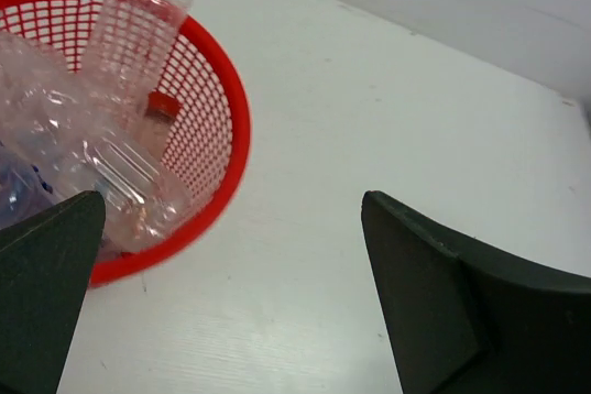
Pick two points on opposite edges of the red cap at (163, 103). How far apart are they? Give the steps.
True size ≈ 3.0 cm
Opposite edges: (149, 98), (180, 110)
Size in pixels = √((180 - 149)² + (110 - 98)²) = 33 px
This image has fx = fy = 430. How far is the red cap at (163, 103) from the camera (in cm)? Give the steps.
Depth = focal length · true size / size in pixels = 430 · 3.0 / 33 = 39.1 cm
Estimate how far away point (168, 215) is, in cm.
29.6
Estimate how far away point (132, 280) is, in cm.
46.3
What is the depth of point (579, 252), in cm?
70.6
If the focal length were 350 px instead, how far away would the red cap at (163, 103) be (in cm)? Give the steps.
Depth = focal length · true size / size in pixels = 350 · 3.0 / 33 = 31.8 cm
